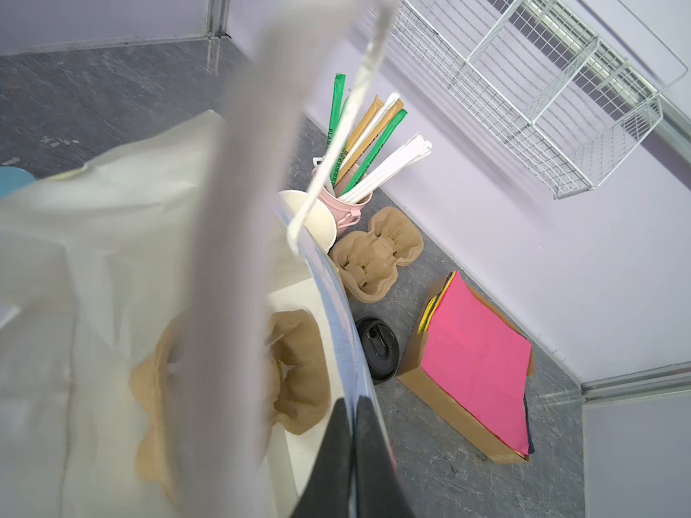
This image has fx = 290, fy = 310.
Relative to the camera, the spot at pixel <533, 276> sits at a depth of 0.618 metres.
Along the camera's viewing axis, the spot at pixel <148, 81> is 0.505 metres out.
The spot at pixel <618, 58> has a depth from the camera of 0.366 metres.
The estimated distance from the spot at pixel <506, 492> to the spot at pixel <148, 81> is 0.858 metres.
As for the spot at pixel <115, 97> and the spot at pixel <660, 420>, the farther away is the spot at pixel <660, 420>.
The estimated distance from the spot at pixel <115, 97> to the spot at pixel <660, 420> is 1.099 metres.
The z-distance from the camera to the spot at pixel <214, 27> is 0.680 metres.
